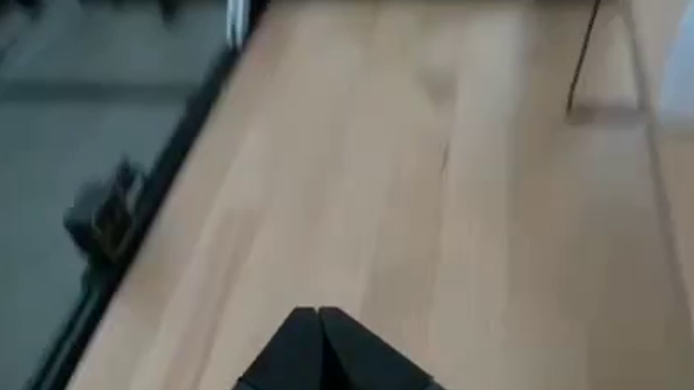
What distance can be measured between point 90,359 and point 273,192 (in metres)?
0.198

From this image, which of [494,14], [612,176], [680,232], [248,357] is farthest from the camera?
[494,14]

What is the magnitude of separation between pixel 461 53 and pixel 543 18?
101 millimetres

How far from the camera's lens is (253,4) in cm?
70.9

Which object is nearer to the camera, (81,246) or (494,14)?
(81,246)

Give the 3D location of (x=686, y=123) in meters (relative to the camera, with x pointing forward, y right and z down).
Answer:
(0.281, 0.150, -0.031)

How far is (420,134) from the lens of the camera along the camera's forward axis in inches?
20.49

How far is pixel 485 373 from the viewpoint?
1.165ft

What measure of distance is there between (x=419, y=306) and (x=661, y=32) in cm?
20.6

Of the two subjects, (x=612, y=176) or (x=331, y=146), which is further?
(x=331, y=146)

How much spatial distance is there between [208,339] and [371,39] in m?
0.390

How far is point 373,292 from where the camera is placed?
0.404 m

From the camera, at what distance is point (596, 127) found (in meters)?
0.507

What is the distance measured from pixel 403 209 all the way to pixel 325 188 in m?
0.067

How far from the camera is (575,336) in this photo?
37.0cm

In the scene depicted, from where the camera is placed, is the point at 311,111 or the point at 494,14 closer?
the point at 311,111

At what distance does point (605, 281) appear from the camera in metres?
0.398

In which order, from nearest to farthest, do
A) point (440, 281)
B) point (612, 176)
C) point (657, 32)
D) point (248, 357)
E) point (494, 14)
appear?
point (657, 32), point (248, 357), point (440, 281), point (612, 176), point (494, 14)

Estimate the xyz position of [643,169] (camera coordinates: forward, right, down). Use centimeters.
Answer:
(46.8, 22.1, -1.8)

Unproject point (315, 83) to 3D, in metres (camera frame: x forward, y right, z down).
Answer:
(0.593, -0.034, -0.112)

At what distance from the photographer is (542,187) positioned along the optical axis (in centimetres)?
46.3

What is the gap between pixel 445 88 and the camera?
0.565m

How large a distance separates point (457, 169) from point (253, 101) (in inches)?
8.68
